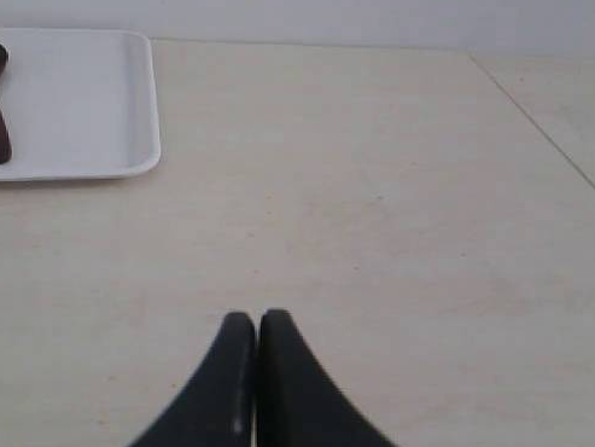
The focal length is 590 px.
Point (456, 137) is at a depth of 55.3 centimeters.
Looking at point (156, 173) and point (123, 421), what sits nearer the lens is point (123, 421).
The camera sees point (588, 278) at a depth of 42.3 centimeters.
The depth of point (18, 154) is 44.0 centimeters.
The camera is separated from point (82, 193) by 41.7 centimeters.
